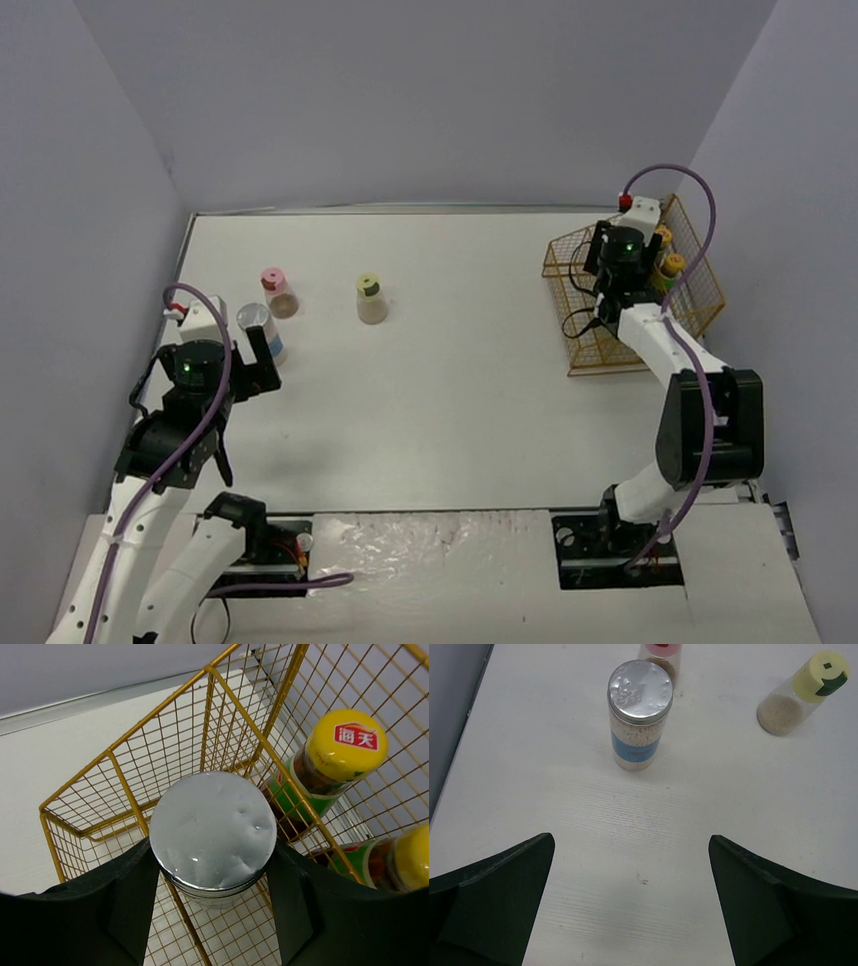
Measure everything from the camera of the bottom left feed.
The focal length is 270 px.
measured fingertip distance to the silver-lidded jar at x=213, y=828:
4.0 cm
